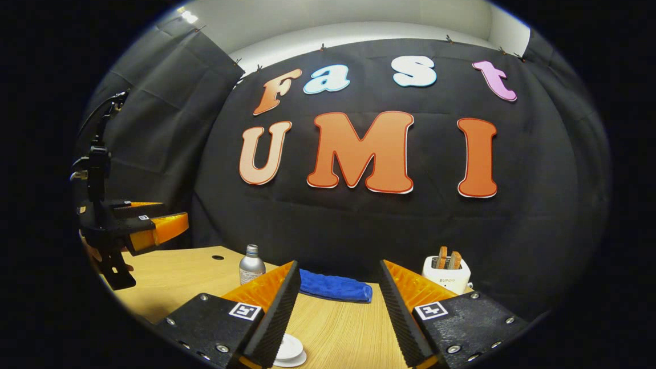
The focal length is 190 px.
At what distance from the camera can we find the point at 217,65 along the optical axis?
0.916 meters

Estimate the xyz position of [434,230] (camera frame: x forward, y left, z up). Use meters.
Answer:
(0.476, -0.328, -0.163)

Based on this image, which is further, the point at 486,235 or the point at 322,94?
the point at 322,94

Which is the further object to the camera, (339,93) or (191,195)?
(191,195)

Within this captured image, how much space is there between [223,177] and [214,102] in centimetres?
64.5

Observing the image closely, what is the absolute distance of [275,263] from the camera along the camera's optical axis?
2.244 feet

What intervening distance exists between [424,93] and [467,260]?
68.3cm

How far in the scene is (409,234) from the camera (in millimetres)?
511

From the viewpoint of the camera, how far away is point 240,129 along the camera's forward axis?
89.0 centimetres

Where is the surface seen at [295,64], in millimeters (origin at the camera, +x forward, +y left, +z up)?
(872, 210, 825)

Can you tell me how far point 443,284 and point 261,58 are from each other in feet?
6.399

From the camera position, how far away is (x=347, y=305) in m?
0.412

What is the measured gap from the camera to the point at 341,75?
28.03 inches

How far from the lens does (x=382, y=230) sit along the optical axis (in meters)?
0.549

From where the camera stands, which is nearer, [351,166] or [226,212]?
[351,166]

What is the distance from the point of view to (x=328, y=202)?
2.066 feet

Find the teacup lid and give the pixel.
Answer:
[288,351]

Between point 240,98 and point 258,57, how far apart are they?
0.695 metres
